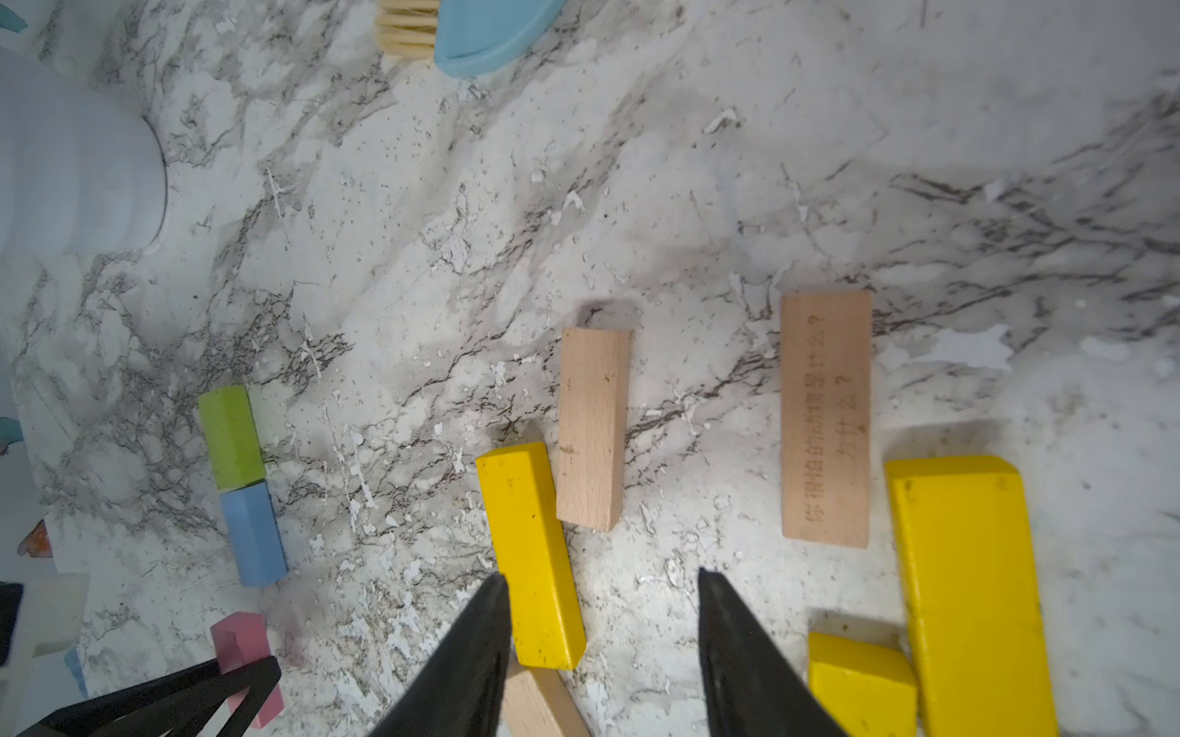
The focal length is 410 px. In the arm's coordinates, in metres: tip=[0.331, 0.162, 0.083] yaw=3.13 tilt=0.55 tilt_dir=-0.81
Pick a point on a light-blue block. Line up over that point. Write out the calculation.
Light-blue block: pixel (247, 510)
Going straight down, the gripper lands at: (671, 485)
Gap right in the picture ≈ -0.269 m
Gap up in the picture ≈ -0.051 m
Picture right, in the arm's axes = (cos(yaw), sin(yaw)) = (cos(3.13), sin(3.13)) = (-1.000, 0.012)
Picture up, in the arm's axes = (-sin(yaw), cos(yaw)) = (-0.012, -1.000)
Move = gap right × picture right + gap up × picture up = -0.269 × (-1.000, 0.012) + (-0.051) × (-0.012, -1.000) = (0.270, 0.048) m
Target = tip + move = (0.331, 0.162) + (0.270, 0.048) = (0.601, 0.210) m
Length of the move = √(0.270² + 0.048²) = 0.274 m
Already lined up (within 0.02 m)? 0.274 ≥ 0.02, so no
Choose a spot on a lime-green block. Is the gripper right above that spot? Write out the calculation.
Lime-green block: pixel (227, 418)
Going straight down, the gripper lands at: (671, 485)
Gap right in the picture ≈ -0.281 m
Gap up in the picture ≈ 0.004 m
Picture right, in the arm's axes = (cos(yaw), sin(yaw)) = (cos(3.13), sin(3.13)) = (-1.000, 0.012)
Picture up, in the arm's axes = (-sin(yaw), cos(yaw)) = (-0.012, -1.000)
Move = gap right × picture right + gap up × picture up = -0.281 × (-1.000, 0.012) + 0.004 × (-0.012, -1.000) = (0.281, -0.007) m
Target = tip + move = (0.331, 0.162) + (0.281, -0.007) = (0.612, 0.155) m
Length of the move = √(0.281² + (-0.007)²) = 0.281 m
Lined up (within 0.02 m)? 0.281 ≥ 0.02, so no
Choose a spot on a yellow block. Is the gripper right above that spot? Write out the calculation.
Yellow block: pixel (960, 513)
Going straight down, the gripper lands at: (671, 485)
Gap right in the picture ≈ 0.087 m
Gap up in the picture ≈ 0.011 m, after correcting for the viewing angle (in raw pixels, the point is below the landing spot)
Picture right, in the arm's axes = (cos(yaw), sin(yaw)) = (cos(3.13), sin(3.13)) = (-1.000, 0.012)
Picture up, in the arm's axes = (-sin(yaw), cos(yaw)) = (-0.012, -1.000)
Move = gap right × picture right + gap up × picture up = 0.087 × (-1.000, 0.012) + 0.011 × (-0.012, -1.000) = (-0.087, -0.010) m
Target = tip + move = (0.331, 0.162) + (-0.087, -0.010) = (0.244, 0.152) m
Length of the move = √((-0.087)² + (-0.010)²) = 0.088 m
Lined up (within 0.02 m)? 0.088 ≥ 0.02, so no
